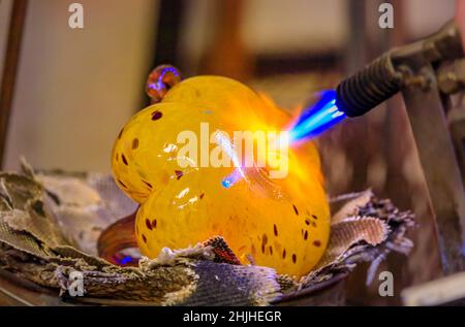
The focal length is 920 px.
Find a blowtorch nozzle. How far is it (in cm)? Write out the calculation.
Position in the image: (391, 72)
Endpoints: (336, 105), (458, 32)
Size in pixels = √((458 - 336)² + (105 - 32)²) = 142 px
Actual size ≈ 9.2 cm
Distance = focal length × actual size / size in pixels = 920 × 9.2 / 142 = 59.6 cm
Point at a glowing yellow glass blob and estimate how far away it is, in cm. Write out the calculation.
Position in the image: (200, 190)
Endpoints: (128, 122), (324, 246)
Size in pixels = √((324 - 128)² + (246 - 122)²) = 232 px
Actual size ≈ 15.5 cm
Distance = focal length × actual size / size in pixels = 920 × 15.5 / 232 = 61.5 cm
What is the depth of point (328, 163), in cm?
77.7
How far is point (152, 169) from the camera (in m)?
0.609
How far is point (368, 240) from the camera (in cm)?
64.4
